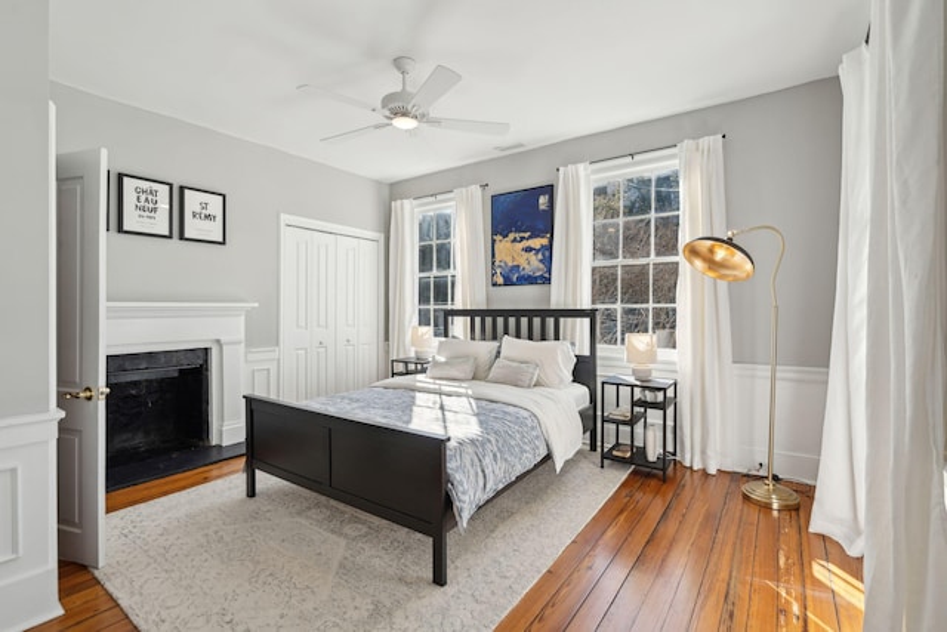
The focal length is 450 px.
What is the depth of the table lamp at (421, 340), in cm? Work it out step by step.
Opposite edges: (422, 325), (422, 359)
True span ≈ 36.9 cm
Span in pixels = 359 - 325 = 34 px
Depth = focal length * true span / span in pixels = 450 * 36.9 / 34 = 488.4 cm
